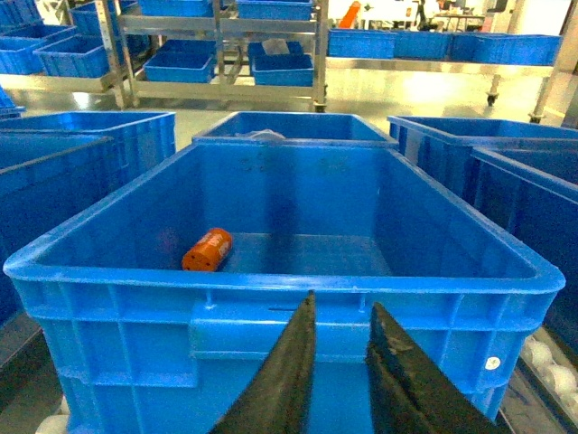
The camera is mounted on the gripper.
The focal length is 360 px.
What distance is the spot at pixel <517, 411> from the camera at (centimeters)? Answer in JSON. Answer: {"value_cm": 30.4}
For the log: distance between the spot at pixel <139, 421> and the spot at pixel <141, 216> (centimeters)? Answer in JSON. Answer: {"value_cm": 19.4}
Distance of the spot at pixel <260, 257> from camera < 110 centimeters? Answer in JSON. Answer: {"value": true}
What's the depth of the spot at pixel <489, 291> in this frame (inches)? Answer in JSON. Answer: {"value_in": 7.5}
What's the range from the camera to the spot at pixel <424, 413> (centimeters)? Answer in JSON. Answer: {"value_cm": 6.2}
